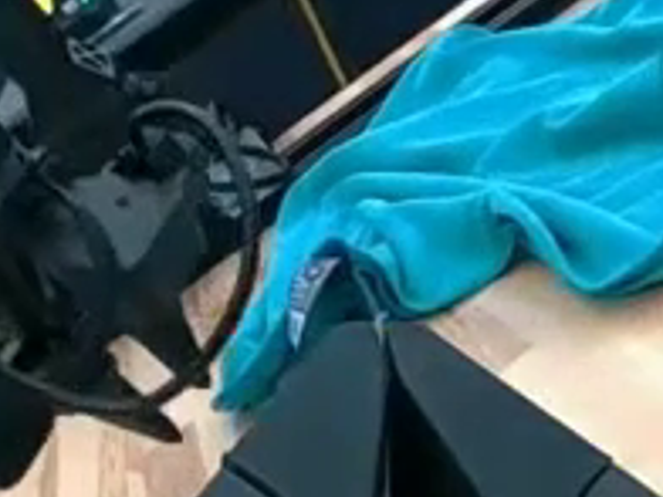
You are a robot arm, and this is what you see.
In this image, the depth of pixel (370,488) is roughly 7.1 cm.
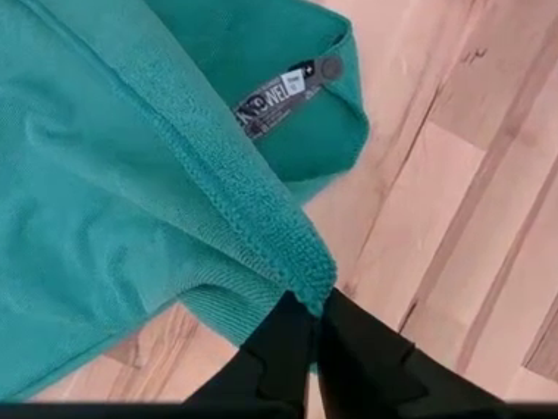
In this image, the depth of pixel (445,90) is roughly 30.6 cm.
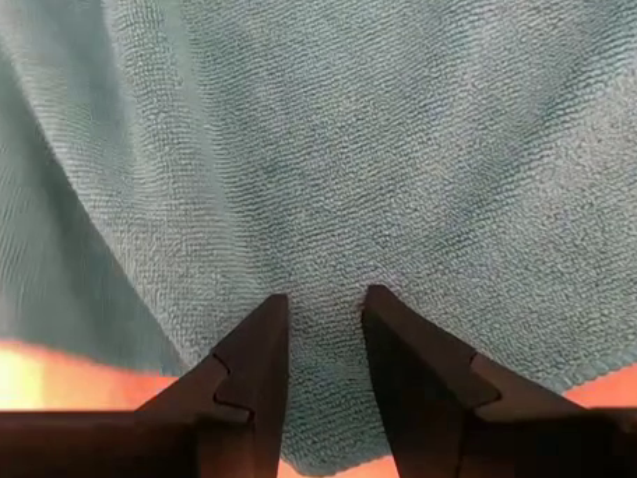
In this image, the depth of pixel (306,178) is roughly 11.3 cm.
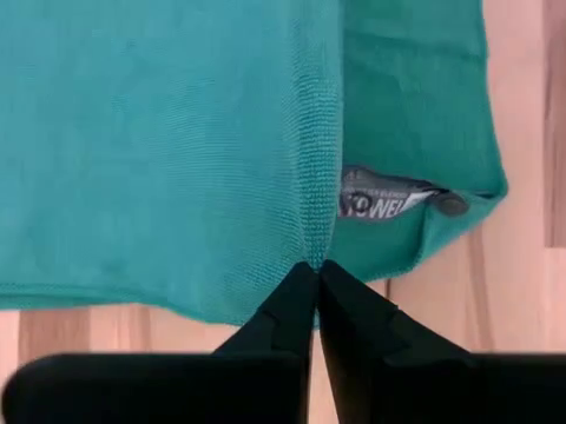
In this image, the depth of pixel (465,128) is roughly 20.1 cm.
